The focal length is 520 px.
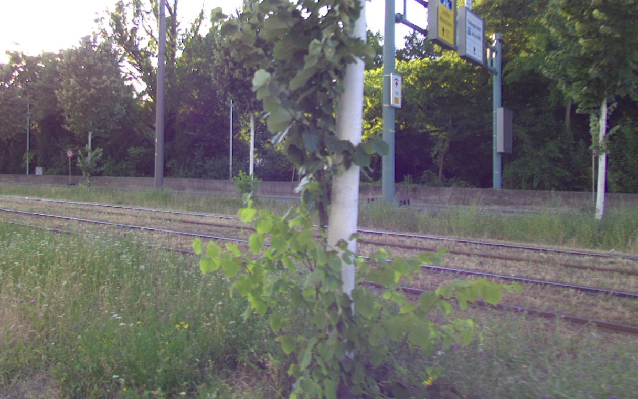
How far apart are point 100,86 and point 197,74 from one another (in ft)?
38.5

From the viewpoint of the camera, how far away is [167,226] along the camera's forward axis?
462 inches

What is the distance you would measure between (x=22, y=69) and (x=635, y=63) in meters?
52.3

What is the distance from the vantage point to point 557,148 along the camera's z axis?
2419 centimetres

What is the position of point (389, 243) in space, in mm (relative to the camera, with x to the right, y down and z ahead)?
(1245, 765, 9963)

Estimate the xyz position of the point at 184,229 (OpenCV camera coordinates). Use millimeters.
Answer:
(-2887, 635, 11011)

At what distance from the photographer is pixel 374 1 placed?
2566mm

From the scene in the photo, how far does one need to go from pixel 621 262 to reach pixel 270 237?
5.62m

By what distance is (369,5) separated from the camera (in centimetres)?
260

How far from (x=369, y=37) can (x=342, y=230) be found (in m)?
9.10

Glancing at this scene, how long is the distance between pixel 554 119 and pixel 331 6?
25.0m

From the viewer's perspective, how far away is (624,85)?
1221 centimetres

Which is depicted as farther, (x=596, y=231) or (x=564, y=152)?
(x=564, y=152)

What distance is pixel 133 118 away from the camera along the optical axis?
1507 inches

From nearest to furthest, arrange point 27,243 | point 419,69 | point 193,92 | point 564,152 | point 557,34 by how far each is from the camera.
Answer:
point 27,243
point 557,34
point 564,152
point 419,69
point 193,92

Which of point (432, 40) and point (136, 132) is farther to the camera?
point (432, 40)

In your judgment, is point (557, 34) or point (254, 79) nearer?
point (557, 34)

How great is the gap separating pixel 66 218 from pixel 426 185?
62.6ft

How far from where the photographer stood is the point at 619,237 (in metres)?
10.3

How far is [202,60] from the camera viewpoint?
3435 cm

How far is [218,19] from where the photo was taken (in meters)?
2.88

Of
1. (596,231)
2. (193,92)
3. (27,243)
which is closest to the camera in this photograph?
(27,243)

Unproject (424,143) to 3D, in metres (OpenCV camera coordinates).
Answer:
(5.99, -3.20, 31.15)
